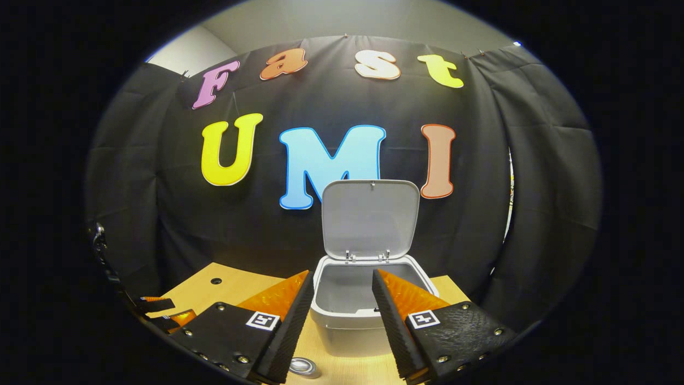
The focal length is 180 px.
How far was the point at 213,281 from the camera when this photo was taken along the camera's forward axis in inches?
18.17

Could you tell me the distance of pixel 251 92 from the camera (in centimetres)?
50.8

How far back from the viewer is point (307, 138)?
0.517 metres

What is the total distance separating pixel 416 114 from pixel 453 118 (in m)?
0.162

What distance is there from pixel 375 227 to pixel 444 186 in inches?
14.90

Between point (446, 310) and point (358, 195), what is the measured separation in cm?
26.2

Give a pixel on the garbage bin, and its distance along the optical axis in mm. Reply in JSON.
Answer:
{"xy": [351, 318], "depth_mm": 177}

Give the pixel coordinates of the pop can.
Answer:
(302, 367)

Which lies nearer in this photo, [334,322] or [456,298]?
[334,322]

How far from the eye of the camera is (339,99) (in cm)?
50.9

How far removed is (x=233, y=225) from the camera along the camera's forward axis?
566mm

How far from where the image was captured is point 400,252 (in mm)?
339

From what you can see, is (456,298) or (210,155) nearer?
(456,298)

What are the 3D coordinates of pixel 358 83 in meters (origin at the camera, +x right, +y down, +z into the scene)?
(0.060, -0.441, 0.502)

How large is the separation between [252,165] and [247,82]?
1.418ft

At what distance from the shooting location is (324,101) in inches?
20.12

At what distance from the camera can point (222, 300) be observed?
37.3cm

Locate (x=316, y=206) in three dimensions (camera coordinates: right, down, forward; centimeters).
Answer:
(-8.0, 4.9, 54.5)

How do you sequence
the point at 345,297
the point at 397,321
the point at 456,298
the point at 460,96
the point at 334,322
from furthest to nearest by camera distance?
the point at 460,96 > the point at 456,298 > the point at 345,297 > the point at 334,322 > the point at 397,321
